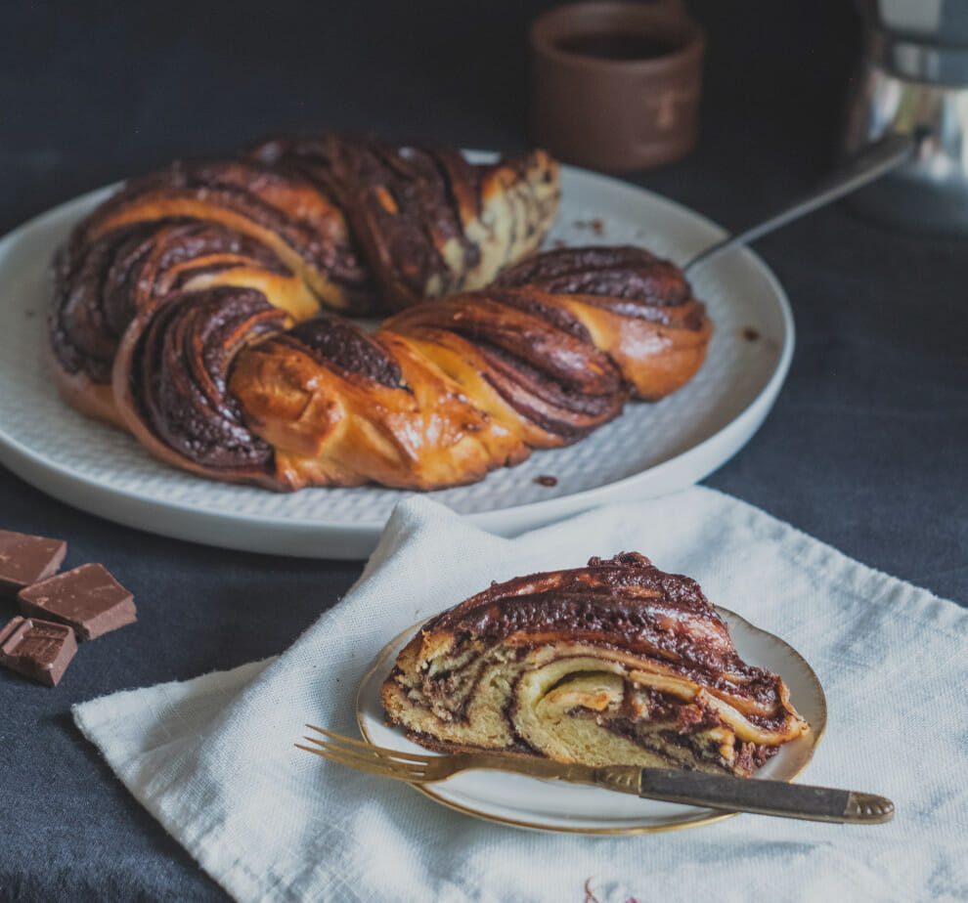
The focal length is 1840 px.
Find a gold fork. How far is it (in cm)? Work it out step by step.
Position in the image: (613, 778)
Edge pixels: (295, 744), (892, 812)
Size in pixels = √((892 − 295)² + (812 − 744)²) = 601 px
Real size ≈ 15.1 cm
Depth = focal length × real size ÷ size in pixels = 1840 × 15.1 ÷ 601 = 46.2 cm
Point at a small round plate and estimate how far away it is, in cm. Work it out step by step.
Position in the image: (592, 799)
Edge pixels: (369, 741), (822, 729)
Size in pixels = √((822 − 369)² + (741 − 729)²) = 453 px
Real size ≈ 11.9 cm
Depth = focal length × real size ÷ size in pixels = 1840 × 11.9 ÷ 453 = 48.3 cm
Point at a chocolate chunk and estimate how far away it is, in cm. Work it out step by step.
Position in the image: (81, 601)
Edge pixels: (19, 595), (134, 607)
Size in pixels = √((134 − 19)² + (607 − 595)²) = 116 px
Real size ≈ 3.7 cm
Depth = focal length × real size ÷ size in pixels = 1840 × 3.7 ÷ 116 = 58.7 cm
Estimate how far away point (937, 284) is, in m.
0.807
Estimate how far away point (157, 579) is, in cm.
61.2
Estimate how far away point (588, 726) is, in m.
0.493
